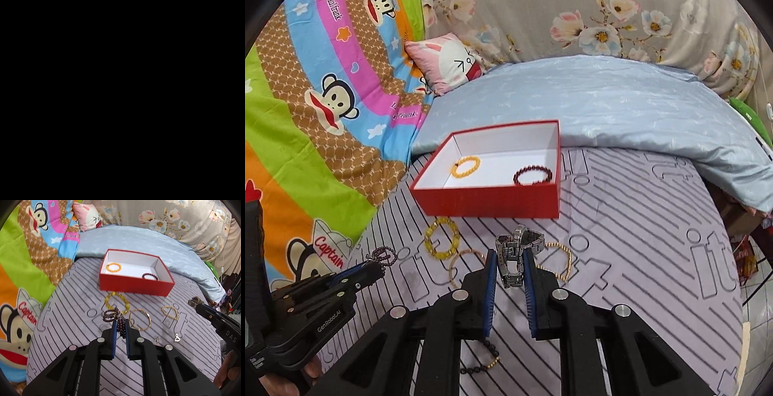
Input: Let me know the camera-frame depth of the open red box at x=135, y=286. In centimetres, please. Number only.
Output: 26.4
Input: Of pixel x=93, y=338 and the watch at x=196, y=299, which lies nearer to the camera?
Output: watch at x=196, y=299
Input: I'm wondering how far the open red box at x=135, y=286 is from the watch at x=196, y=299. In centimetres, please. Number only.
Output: 16.8
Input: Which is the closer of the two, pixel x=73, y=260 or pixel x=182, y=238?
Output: pixel x=73, y=260
